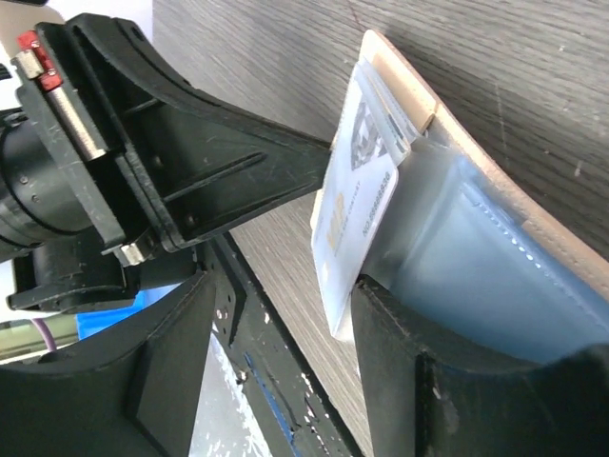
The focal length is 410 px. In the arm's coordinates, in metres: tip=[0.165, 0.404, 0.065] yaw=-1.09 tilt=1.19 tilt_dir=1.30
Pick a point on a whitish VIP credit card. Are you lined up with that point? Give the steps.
Whitish VIP credit card: pixel (354, 224)
Going straight down, the gripper lands at: (329, 275)
Gap right in the picture ≈ 0.016 m
Gap up in the picture ≈ 0.023 m
Picture right, in the arm's axes = (cos(yaw), sin(yaw)) = (cos(-1.09), sin(-1.09)) = (0.462, -0.887)
Picture up, in the arm's axes = (-sin(yaw), cos(yaw)) = (0.887, 0.462)
Move = gap right × picture right + gap up × picture up = 0.016 × (0.462, -0.887) + 0.023 × (0.887, 0.462) = (0.028, -0.004) m
Target = tip + move = (0.165, 0.404) + (0.028, -0.004) = (0.193, 0.400) m
Distance to move = √(0.028² + (-0.004)²) = 0.028 m
Lined up (within 0.02 m)? 0.028 ≥ 0.02, so no
